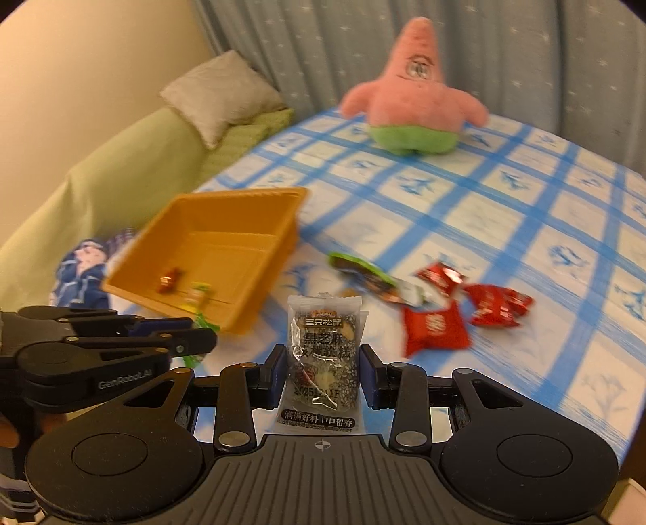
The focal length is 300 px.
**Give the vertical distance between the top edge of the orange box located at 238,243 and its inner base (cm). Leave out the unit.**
6.4

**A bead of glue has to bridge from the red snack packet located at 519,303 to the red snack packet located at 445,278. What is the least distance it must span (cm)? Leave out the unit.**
4.8

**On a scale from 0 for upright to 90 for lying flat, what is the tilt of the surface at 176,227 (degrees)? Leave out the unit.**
14

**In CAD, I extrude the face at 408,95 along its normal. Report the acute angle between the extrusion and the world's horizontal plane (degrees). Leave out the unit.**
41

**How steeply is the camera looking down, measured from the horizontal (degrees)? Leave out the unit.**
45

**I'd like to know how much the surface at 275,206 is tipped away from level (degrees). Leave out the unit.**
74

